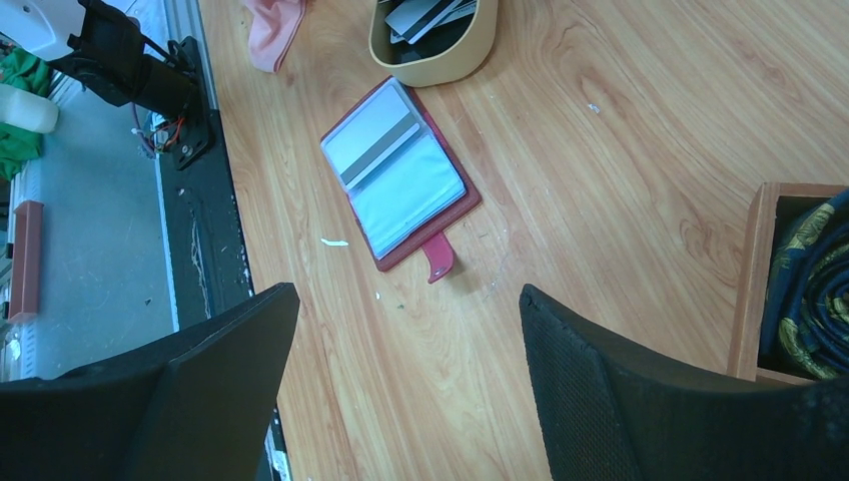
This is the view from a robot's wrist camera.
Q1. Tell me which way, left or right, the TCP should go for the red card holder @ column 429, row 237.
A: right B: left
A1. A: right

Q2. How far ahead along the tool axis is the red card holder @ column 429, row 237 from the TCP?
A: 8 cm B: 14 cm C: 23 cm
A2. B: 14 cm

